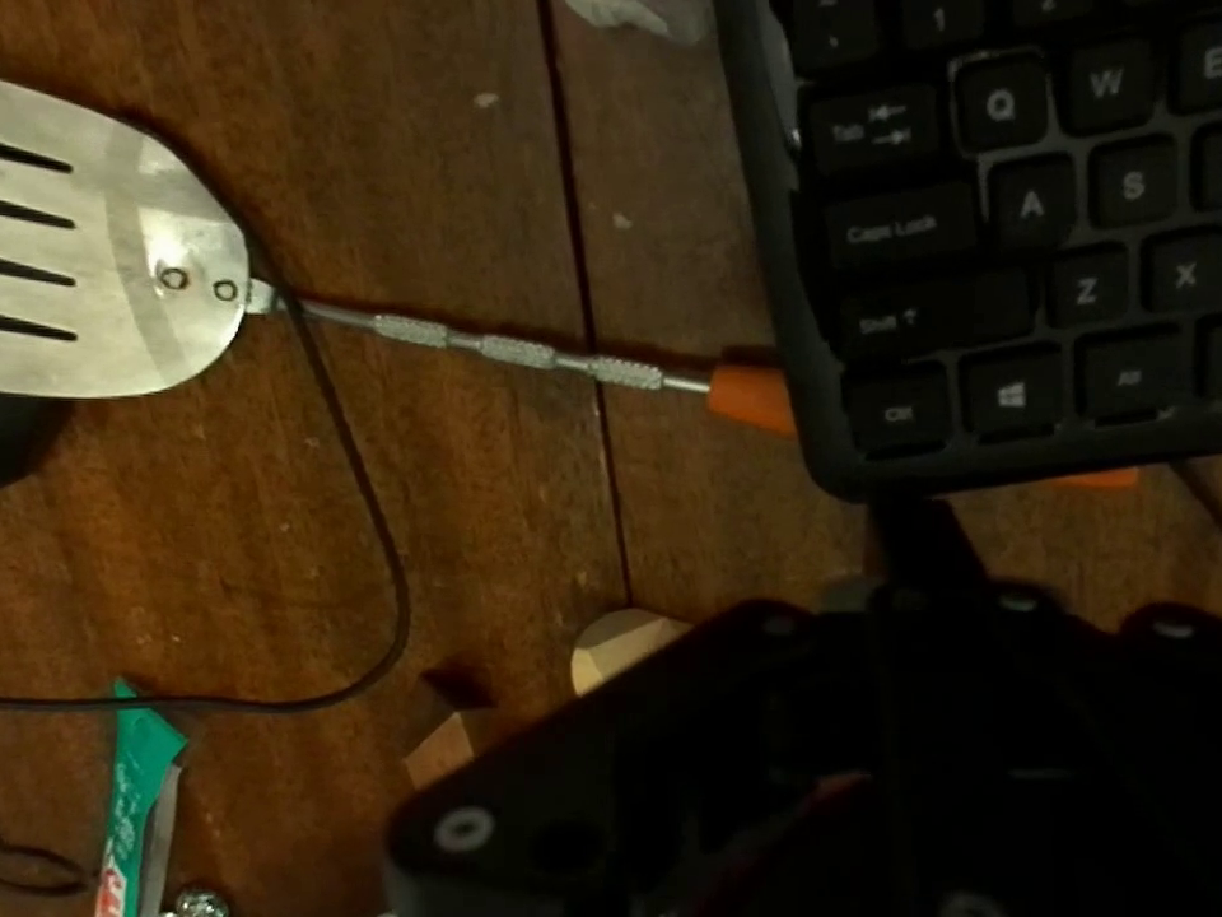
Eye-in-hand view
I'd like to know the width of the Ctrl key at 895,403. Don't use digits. two centimetres
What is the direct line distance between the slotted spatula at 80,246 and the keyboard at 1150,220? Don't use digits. twenty-four centimetres
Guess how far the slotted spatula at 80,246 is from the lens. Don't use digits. twenty-two centimetres
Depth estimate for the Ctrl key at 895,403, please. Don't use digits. twenty centimetres
